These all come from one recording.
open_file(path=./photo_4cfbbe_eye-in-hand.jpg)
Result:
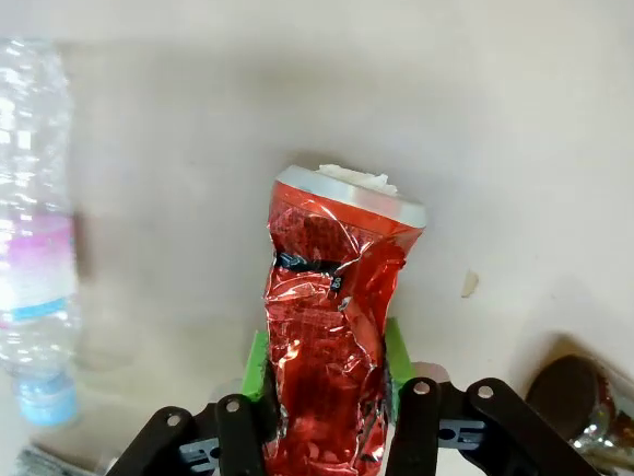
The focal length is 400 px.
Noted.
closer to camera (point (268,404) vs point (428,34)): Point (268,404).
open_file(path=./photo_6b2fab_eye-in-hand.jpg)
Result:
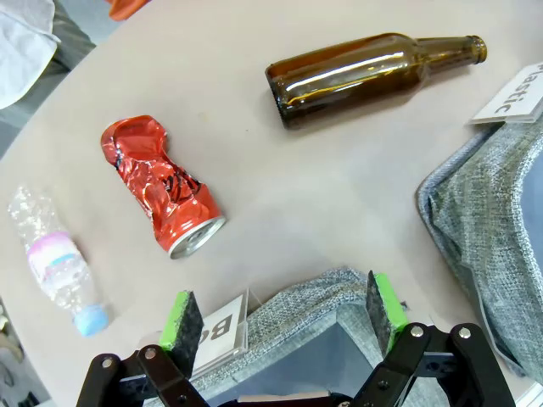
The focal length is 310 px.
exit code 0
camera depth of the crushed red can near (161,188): 9 inches.
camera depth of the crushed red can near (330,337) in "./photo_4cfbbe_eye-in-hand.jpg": 5 inches.
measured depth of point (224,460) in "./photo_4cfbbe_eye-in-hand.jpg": 3 inches.
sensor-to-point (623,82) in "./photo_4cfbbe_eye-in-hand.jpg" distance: 6 inches.
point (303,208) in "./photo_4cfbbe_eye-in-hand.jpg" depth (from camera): 5 inches.
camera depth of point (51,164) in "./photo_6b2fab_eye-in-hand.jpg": 11 inches.
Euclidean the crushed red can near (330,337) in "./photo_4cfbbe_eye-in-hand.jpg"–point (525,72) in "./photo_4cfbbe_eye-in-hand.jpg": 5 inches.
